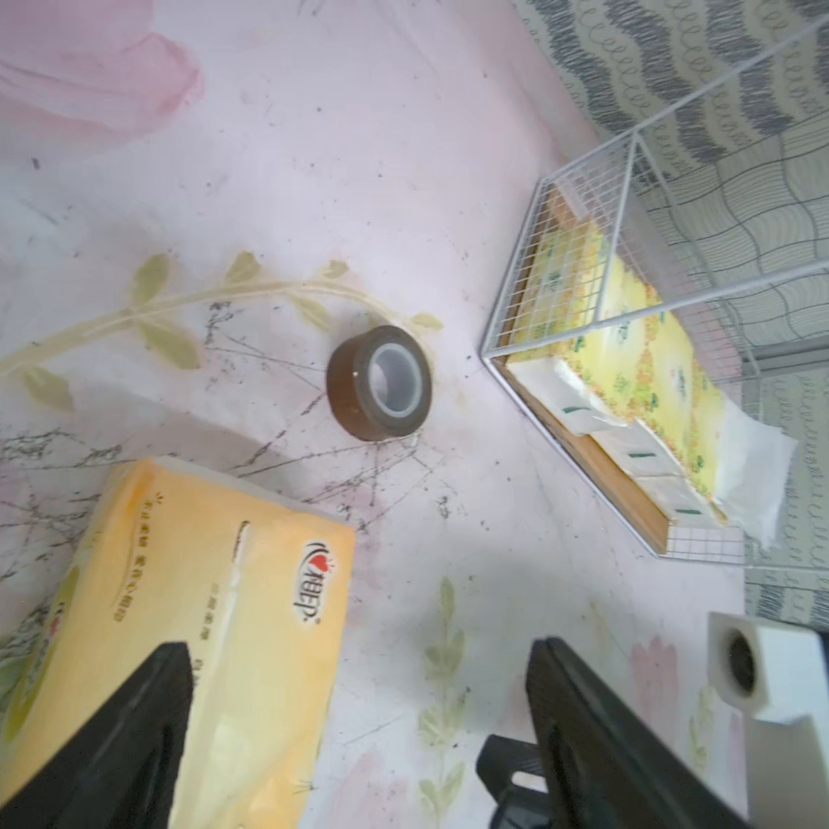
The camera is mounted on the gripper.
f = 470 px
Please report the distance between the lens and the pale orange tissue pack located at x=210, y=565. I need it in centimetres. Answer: about 15.9 cm
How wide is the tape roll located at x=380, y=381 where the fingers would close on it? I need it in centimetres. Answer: about 5.9 cm
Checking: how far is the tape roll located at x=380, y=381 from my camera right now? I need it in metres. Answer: about 0.245 m
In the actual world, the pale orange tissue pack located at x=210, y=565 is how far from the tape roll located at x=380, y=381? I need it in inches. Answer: about 4.8 in
